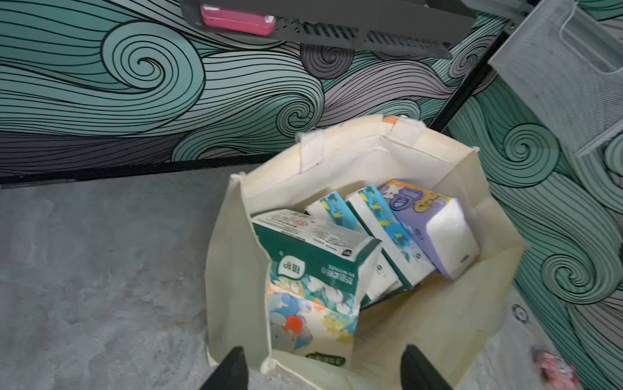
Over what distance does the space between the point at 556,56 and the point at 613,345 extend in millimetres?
595

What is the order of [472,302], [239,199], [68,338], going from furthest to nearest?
1. [68,338]
2. [472,302]
3. [239,199]

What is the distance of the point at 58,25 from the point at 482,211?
0.590 metres

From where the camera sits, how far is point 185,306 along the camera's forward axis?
436mm

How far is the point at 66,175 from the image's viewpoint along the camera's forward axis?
0.516m

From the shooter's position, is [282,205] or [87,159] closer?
[282,205]

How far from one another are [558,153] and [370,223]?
0.560m

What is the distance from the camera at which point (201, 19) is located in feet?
0.903

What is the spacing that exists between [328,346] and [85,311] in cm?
36.5

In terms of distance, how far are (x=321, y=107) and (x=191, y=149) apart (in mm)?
306

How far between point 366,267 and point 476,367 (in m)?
0.452

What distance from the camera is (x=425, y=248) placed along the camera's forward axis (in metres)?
0.340

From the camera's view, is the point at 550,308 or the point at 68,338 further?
the point at 550,308

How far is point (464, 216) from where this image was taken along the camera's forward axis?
0.335m

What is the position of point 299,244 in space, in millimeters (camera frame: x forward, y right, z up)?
(266, -11, -46)

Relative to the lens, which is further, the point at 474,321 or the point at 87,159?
the point at 87,159

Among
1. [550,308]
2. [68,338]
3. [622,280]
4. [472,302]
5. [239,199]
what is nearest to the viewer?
[239,199]

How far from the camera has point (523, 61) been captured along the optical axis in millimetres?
581

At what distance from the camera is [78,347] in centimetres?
37.6

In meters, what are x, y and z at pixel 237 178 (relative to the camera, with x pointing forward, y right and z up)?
(0.237, -0.063, 0.013)

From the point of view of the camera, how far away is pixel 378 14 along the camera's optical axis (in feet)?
1.063

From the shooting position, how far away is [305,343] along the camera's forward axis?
283 millimetres

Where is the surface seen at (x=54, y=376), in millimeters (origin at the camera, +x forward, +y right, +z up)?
(355, -328, -217)
